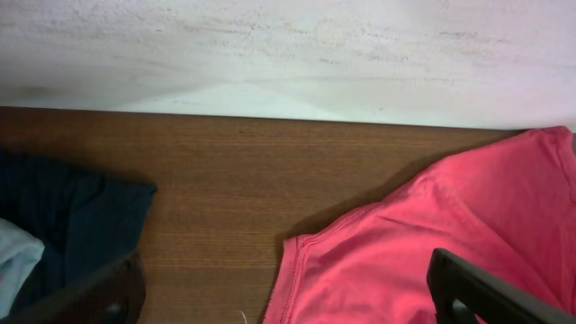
closer to TCP (the wrinkled cloth at (21, 246)/the T-shirt at (484, 207)): The wrinkled cloth
fingertip-to-dark garment at (81, 210) lateral offset: 16 cm to the left
